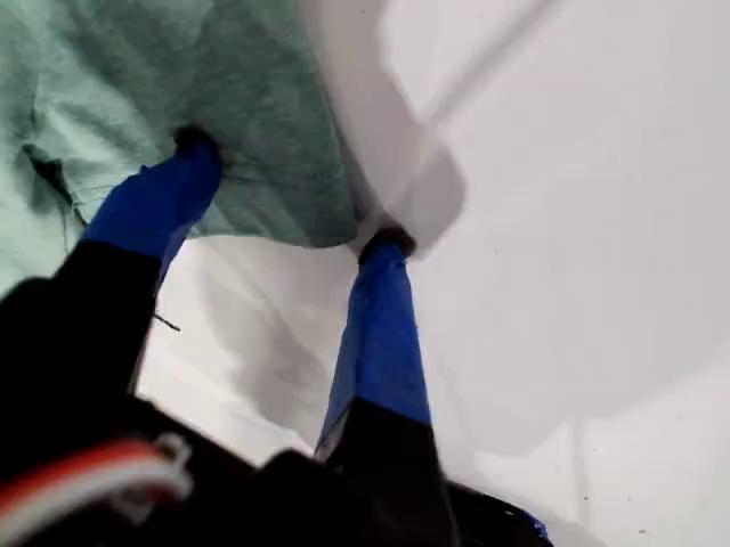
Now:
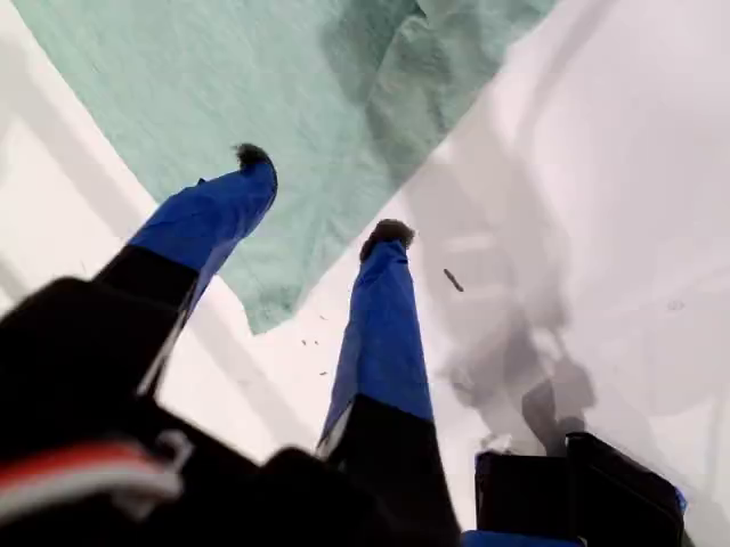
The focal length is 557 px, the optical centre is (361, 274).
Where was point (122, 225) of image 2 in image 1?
out of view
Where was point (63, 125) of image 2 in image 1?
out of view
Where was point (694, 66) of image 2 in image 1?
out of view
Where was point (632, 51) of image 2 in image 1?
out of view
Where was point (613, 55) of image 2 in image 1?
out of view
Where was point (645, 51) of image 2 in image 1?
out of view
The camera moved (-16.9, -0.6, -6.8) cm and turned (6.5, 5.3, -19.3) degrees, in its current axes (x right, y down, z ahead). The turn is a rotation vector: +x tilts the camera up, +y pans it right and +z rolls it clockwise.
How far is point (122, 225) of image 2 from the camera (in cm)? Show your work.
Same point in image 1: out of view, so can't triangulate
Depth ~ 36.1 cm
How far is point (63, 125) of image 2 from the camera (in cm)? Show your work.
Same point in image 1: out of view, so can't triangulate
Depth ~ 33.7 cm
